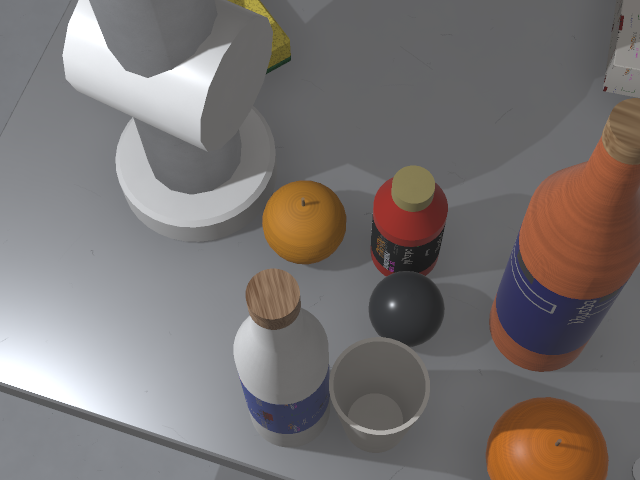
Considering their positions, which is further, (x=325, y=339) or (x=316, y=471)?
(x=316, y=471)

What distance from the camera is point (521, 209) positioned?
0.861 metres

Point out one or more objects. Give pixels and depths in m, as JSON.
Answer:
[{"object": "bottle", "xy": [282, 362], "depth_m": 0.635}]

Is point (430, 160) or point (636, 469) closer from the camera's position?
point (636, 469)

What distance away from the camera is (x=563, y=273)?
2.108ft

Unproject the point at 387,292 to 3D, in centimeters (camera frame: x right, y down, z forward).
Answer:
(4.9, 3.8, 77.7)

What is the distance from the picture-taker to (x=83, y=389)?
80.5cm

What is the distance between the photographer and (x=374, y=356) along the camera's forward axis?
74.0 cm

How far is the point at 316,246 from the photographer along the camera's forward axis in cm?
80.1

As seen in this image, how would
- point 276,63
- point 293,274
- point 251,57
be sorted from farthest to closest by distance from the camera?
point 276,63
point 293,274
point 251,57

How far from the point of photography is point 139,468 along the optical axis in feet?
5.510

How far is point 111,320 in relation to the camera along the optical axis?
32.57 inches

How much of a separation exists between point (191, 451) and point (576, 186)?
0.360 meters

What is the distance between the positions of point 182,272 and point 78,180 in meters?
0.122

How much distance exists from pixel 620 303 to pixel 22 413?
45.87 inches

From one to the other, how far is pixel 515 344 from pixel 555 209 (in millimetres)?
177

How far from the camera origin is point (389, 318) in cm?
77.3

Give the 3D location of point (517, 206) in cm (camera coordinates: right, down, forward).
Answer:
(16.0, -2.7, 86.2)
